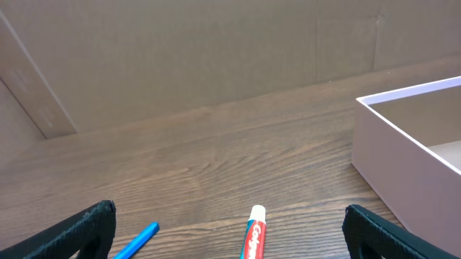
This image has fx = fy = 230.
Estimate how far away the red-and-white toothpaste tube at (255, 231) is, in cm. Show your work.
Actual span ≈ 2.0 cm
Endpoints: (246, 231), (265, 233)
Apparent span = √((265 - 246)² + (233 - 231)²) = 19 px
Depth = focal length × actual span / apparent span = 230 × 2.0 / 19 = 24.2 cm
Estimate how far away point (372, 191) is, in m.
0.288
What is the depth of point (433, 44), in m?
0.570
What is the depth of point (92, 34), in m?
0.510
